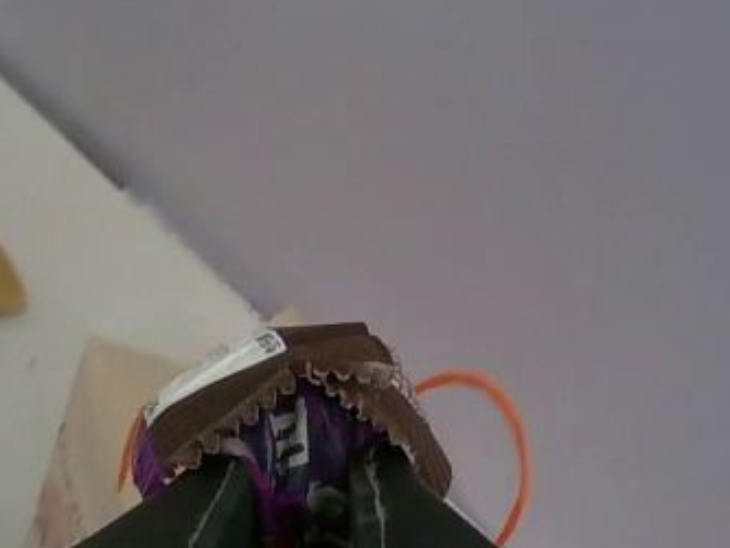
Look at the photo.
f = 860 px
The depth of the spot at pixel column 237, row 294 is 0.74 meters.
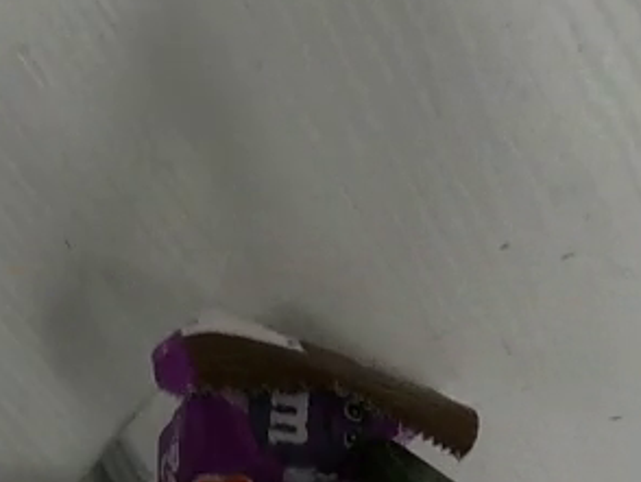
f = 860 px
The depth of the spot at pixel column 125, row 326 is 0.16 meters.
